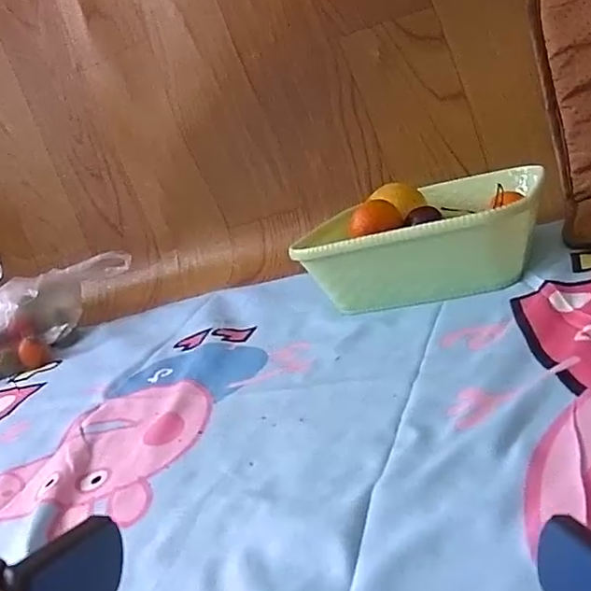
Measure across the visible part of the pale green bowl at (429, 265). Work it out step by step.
Actual size ≈ 15.6 cm
Edges: (307, 272), (535, 221)
Size in the image = √((535 − 307)² + (272 − 221)²) = 234 px
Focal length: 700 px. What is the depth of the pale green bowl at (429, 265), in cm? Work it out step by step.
Depth = focal length × actual size / size in the image = 700 × 15.6 / 234 = 46.7 cm
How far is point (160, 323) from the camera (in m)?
0.63
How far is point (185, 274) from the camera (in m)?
0.72
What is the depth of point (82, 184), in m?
0.72
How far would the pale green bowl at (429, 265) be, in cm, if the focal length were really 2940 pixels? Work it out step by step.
Depth = focal length × actual size / size in the image = 2940 × 15.6 / 234 = 196.0 cm
